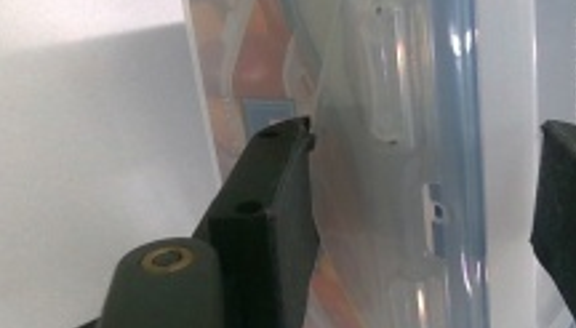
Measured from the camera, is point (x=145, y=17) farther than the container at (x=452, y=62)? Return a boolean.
True
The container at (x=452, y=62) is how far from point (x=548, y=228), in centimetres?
3.7 cm
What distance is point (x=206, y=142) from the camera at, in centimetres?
16.0 cm
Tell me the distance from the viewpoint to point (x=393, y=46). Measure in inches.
3.9 in
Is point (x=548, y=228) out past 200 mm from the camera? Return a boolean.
False
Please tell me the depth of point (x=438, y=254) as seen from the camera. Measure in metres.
0.109 m
